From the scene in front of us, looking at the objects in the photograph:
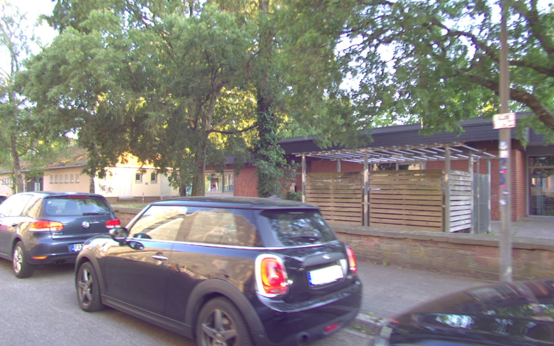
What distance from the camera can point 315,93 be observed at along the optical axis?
7.96 metres

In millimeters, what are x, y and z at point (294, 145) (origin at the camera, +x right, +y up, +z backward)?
(936, 1442, -20513)

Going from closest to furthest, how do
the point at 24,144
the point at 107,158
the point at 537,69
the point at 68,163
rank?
the point at 537,69 < the point at 107,158 < the point at 24,144 < the point at 68,163

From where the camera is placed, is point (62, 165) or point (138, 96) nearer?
point (138, 96)

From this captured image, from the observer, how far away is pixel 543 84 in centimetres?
715

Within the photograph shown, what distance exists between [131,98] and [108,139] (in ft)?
12.3

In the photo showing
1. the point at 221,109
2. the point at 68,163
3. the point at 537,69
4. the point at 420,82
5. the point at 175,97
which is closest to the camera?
the point at 420,82

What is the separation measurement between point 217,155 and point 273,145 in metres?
7.45

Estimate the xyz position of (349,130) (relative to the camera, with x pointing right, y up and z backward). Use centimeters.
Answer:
(172, 100, -908)

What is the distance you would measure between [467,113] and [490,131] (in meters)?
6.08

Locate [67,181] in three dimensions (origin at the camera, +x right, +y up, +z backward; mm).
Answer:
(-19592, -736, -34425)

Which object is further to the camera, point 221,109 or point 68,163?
point 68,163

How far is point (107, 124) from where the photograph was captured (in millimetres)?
13090

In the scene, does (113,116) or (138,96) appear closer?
(138,96)

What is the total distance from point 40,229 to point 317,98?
5.65m

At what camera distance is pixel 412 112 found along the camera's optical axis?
11.5 metres

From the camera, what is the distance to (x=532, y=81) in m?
7.33

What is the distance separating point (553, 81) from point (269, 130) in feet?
27.8

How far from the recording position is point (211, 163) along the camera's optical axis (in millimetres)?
22410

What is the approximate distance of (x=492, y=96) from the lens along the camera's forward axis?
8947 millimetres

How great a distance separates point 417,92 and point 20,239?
22.6ft

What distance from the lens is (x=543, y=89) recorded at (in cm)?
719

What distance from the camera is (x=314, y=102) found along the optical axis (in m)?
7.87
